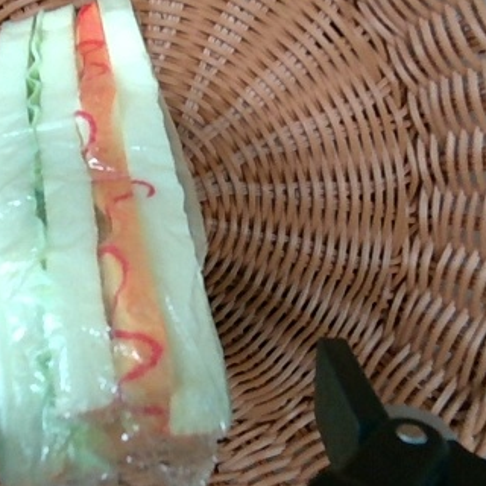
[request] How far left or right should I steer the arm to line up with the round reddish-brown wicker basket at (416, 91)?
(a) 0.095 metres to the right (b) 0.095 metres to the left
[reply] a
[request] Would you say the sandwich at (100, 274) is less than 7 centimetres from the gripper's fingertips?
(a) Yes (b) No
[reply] a
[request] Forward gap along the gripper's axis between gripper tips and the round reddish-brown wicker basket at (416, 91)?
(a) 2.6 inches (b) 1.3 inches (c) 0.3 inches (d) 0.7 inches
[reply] a
